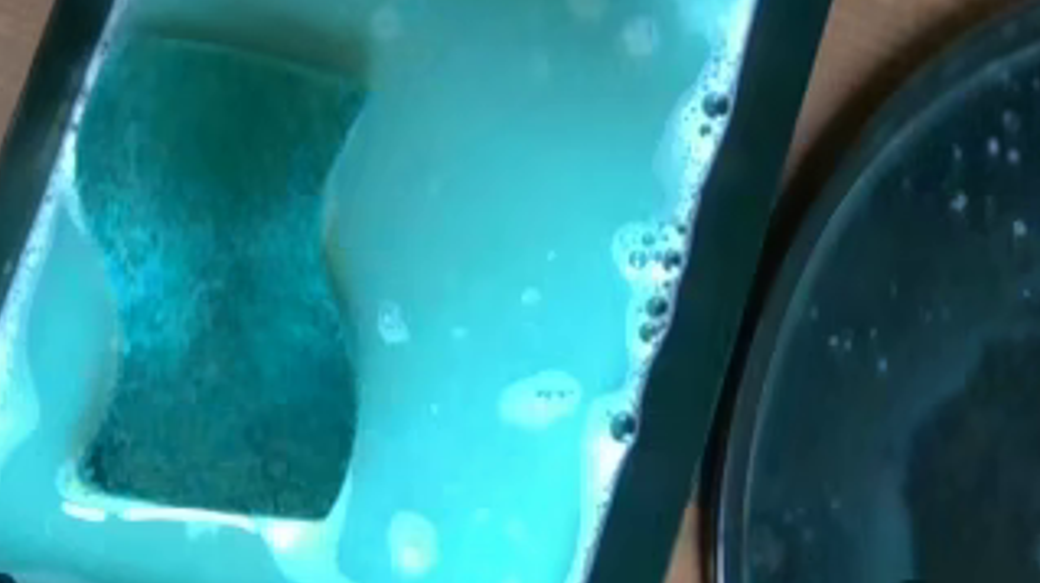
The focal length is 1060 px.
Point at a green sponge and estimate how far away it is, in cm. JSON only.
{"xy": [216, 125], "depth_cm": 25.7}
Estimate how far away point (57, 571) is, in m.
0.269
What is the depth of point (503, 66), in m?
0.299
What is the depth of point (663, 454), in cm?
29.6
